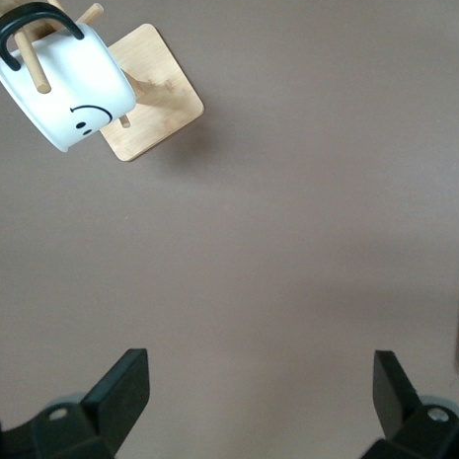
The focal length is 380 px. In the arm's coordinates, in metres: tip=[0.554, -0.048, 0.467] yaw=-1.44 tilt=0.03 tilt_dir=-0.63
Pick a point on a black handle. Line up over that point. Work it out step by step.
Black handle: at (27, 14)
Where the gripper would land: (273, 245)
Error right in the picture ≈ -0.180 m
Error up in the picture ≈ 0.220 m
Picture right, in the arm's axes = (cos(yaw), sin(yaw)) = (cos(-1.44), sin(-1.44)) = (0.130, -0.991)
Picture up, in the arm's axes = (-sin(yaw), cos(yaw)) = (0.991, 0.130)
Move = error right * picture right + error up * picture up = -0.180 * (0.130, -0.991) + 0.220 * (0.991, 0.130) = (0.195, 0.207) m
Target = tip + move = (0.554, -0.048) + (0.195, 0.207) = (0.749, 0.159) m
Distance to move = sqrt(0.195^2 + 0.207^2) = 0.284 m
Lined up to begin with (within 0.02 m)? 0.284 >= 0.02, so no
